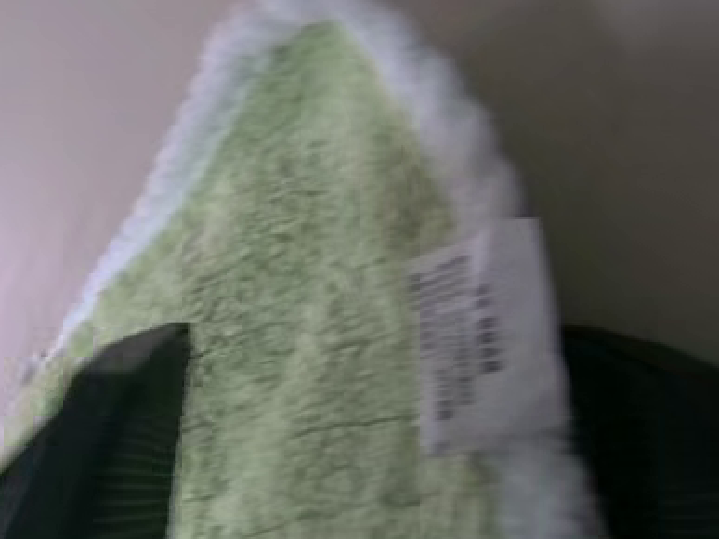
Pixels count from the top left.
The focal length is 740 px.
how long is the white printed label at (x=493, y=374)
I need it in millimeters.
~23 millimeters
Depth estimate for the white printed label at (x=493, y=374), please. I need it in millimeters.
~76 millimeters
